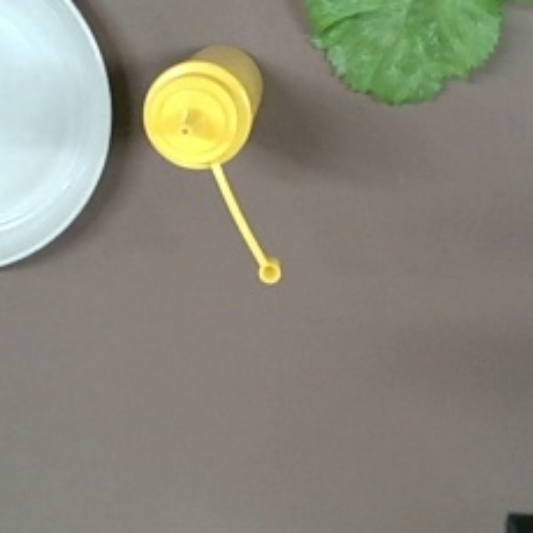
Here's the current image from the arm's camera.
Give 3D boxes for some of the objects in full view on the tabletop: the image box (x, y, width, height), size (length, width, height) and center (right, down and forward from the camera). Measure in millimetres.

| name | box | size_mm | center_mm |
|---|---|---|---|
| yellow squeeze bottle | [144, 46, 139, 239] | [97, 48, 151] | [-8, -68, 457] |

